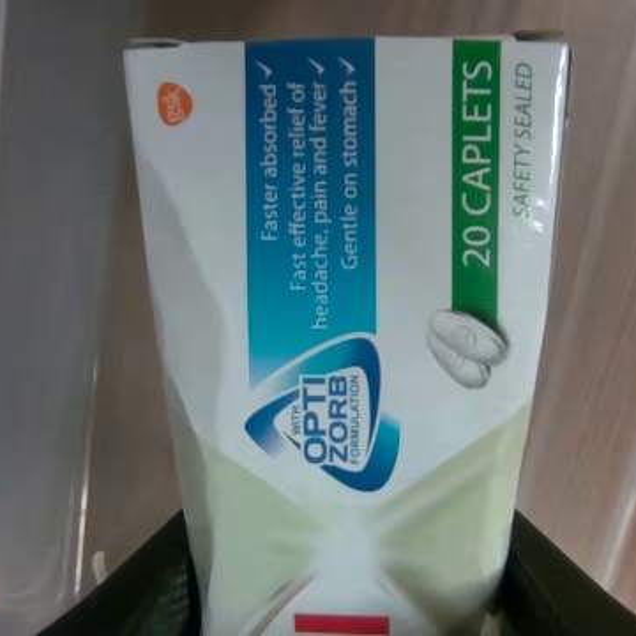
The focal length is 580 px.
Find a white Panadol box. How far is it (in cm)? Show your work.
Position in the image: (348, 158)
Endpoints: (162, 338), (541, 335)
Span in the image = √((541 - 162)² + (338 - 335)²) = 379 px
Physical span ≈ 4.5 cm
Depth = focal length · physical span / span in the image = 580 · 4.5 / 379 = 6.9 cm
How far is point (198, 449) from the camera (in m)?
0.071
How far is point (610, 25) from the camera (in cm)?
17.9
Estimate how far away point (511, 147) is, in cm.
6.3
